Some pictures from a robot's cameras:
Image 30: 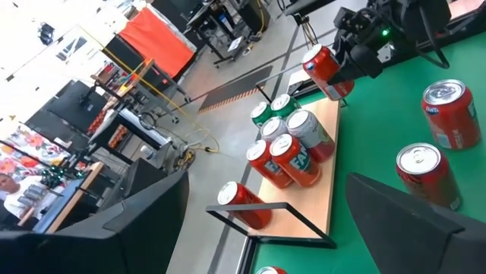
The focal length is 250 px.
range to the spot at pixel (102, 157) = 11.2 feet
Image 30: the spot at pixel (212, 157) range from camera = 9.2 feet
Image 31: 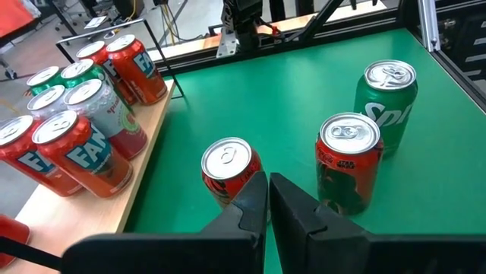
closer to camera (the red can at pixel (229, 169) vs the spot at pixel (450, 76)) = the red can at pixel (229, 169)
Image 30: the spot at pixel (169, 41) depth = 17.8 feet
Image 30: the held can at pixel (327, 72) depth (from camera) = 1.7 feet
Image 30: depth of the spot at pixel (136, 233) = 0.2 feet
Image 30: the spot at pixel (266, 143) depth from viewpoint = 1.8 feet
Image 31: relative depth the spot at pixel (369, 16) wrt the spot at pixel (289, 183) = 1.6 feet
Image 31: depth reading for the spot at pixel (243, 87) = 1.8 feet
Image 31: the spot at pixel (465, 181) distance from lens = 1.0 feet
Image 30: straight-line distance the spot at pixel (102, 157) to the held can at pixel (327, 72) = 11.9 feet
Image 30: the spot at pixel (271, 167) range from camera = 1.8 feet
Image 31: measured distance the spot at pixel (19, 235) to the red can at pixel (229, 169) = 1.0 feet
